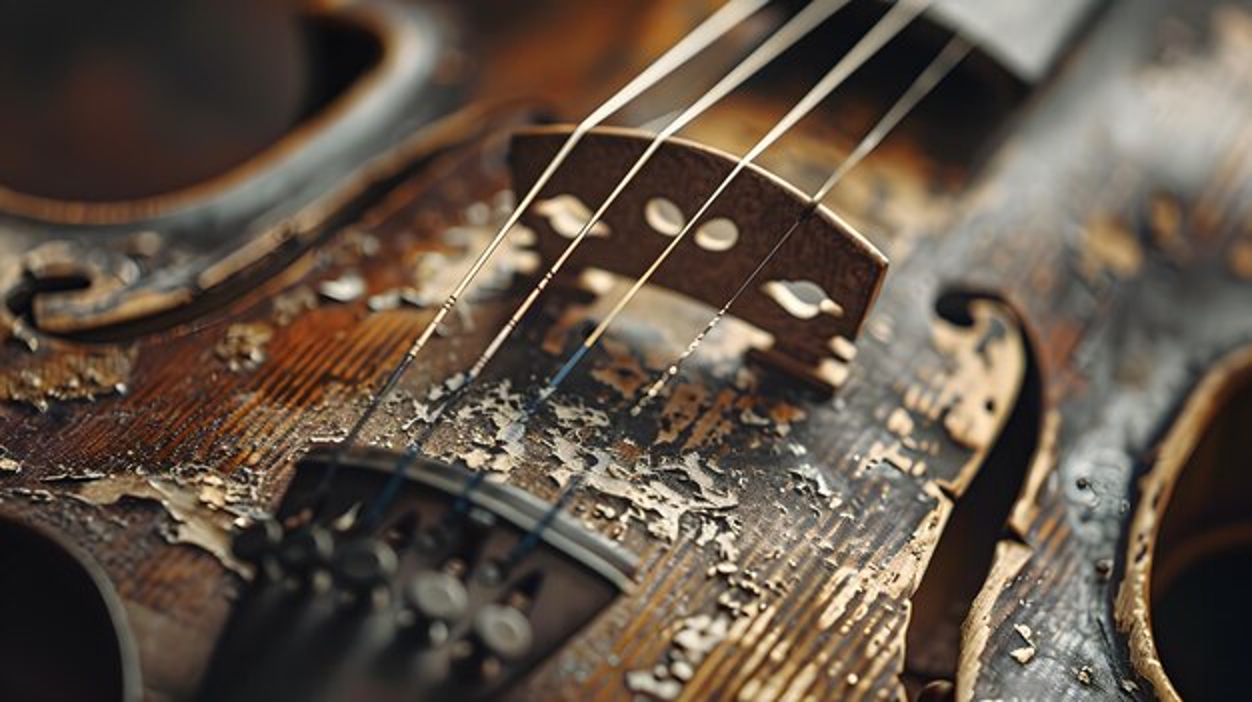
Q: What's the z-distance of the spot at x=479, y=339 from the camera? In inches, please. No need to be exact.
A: ~9 inches
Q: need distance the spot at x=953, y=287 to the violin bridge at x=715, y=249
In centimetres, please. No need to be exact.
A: ~4 centimetres
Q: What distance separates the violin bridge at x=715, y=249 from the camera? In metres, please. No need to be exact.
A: ~0.22 metres
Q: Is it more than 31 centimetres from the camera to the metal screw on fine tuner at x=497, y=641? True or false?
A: false
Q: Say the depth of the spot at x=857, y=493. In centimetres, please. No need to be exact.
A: ~21 centimetres
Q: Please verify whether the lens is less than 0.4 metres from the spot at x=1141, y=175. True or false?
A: true
